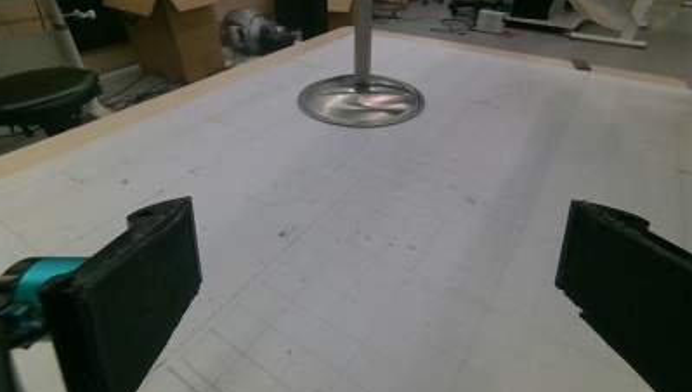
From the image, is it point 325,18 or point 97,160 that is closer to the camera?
point 97,160

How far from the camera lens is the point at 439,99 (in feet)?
1.555

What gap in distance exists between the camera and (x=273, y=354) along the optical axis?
19.0cm

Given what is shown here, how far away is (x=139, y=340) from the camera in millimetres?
68

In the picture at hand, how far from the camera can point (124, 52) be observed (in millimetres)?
2132

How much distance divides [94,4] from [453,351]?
2.470m

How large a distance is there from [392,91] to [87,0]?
7.145 feet

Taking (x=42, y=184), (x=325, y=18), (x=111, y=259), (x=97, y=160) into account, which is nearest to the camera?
(x=111, y=259)

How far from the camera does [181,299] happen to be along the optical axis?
8.3cm

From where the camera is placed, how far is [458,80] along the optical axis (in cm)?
53.5

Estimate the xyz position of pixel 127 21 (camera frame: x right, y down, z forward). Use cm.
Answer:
(-118.5, -94.5, 199.8)

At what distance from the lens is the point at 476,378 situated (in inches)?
7.15

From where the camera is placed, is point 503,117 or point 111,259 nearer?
point 111,259

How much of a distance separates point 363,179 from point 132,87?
2132 mm

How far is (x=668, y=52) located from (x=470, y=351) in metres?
3.522

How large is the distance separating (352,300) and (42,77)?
4.471 feet

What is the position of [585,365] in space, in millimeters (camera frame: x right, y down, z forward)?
(119, 84, 188)

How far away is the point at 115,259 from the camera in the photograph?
6.3cm

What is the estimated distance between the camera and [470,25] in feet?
10.434

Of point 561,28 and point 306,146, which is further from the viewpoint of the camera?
point 561,28

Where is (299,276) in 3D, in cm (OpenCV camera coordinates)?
(-2.9, 5.0, 23.3)

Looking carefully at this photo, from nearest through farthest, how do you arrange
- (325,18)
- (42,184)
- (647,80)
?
(42,184), (647,80), (325,18)

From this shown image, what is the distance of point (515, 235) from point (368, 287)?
117 mm
